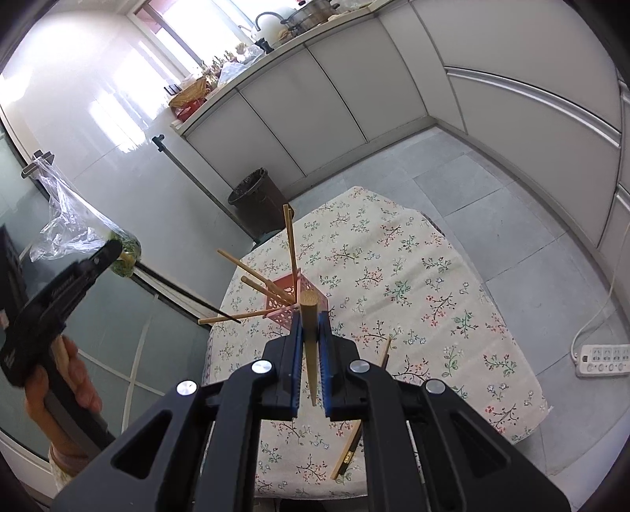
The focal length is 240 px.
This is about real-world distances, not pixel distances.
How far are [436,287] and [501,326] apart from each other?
5.05 inches

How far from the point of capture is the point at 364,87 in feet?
3.201

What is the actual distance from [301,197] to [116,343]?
4.011 feet

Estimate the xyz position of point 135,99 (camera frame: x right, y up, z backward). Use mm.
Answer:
(-906, 833, -791)

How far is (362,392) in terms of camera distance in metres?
0.066

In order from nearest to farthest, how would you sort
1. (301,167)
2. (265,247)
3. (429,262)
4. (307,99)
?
(429,262) < (265,247) < (307,99) < (301,167)

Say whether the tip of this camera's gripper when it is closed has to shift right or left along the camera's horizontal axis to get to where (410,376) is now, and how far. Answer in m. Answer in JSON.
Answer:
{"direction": "right", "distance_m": 0.139}

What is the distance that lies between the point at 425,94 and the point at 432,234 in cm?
100.8

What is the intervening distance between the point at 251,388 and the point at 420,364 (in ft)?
1.024

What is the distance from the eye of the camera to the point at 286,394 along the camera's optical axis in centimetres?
6.6

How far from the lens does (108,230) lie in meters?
0.376

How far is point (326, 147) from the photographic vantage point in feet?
4.014

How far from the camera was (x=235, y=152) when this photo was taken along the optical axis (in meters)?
1.199

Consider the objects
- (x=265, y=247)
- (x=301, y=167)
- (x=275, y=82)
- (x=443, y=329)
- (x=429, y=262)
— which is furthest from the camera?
(x=301, y=167)

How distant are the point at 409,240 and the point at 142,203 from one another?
0.881 meters

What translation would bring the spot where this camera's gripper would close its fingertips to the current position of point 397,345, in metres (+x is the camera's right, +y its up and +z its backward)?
(0.130, -0.092, -0.206)

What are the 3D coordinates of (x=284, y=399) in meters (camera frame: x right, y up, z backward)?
(-0.008, -0.042, -0.064)

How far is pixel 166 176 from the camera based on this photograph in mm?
890

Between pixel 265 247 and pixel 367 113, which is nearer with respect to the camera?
pixel 265 247

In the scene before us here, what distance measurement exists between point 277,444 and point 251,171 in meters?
1.301

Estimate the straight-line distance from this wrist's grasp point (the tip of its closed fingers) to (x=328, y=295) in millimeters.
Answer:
355

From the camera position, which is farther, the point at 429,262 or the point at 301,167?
the point at 301,167

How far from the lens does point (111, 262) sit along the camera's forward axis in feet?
0.600

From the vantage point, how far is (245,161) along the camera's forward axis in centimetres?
124.4

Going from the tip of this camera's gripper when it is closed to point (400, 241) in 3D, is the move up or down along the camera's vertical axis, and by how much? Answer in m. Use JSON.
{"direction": "up", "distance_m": 0.074}

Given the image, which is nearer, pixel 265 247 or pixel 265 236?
pixel 265 247

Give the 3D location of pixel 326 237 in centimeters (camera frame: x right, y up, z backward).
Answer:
(3.7, 5.5, -58.5)
